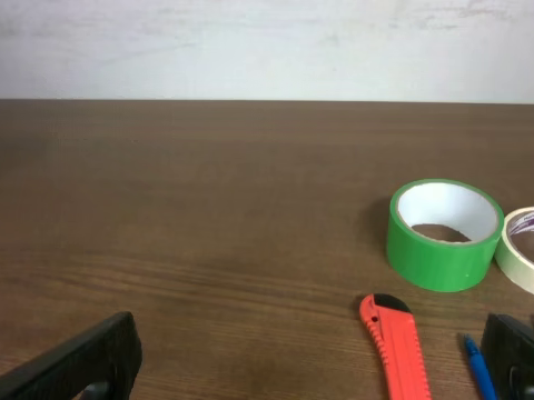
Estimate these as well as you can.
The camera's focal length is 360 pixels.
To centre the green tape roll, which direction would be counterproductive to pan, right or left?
left

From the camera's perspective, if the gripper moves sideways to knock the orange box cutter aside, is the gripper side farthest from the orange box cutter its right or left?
left

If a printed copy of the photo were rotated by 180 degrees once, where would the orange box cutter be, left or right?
left

